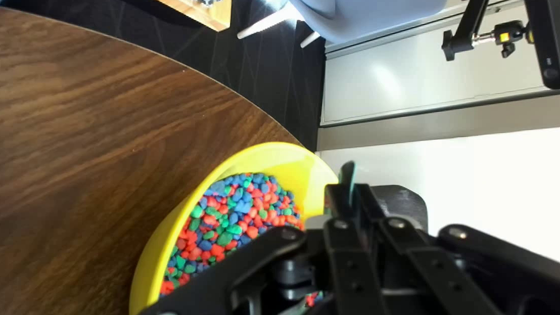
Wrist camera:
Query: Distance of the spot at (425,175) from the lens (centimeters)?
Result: I'd say 184.0 cm.
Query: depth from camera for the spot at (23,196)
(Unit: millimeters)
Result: Close to 169 mm.
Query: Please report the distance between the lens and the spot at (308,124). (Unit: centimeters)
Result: The camera is 208.6 cm from the spot at (308,124).
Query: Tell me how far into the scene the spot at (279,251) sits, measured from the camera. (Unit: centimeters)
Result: About 11.0 cm from the camera.
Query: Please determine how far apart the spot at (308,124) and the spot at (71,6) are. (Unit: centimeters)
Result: approx 126.0 cm
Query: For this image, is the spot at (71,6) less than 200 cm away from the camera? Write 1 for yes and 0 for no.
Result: 1
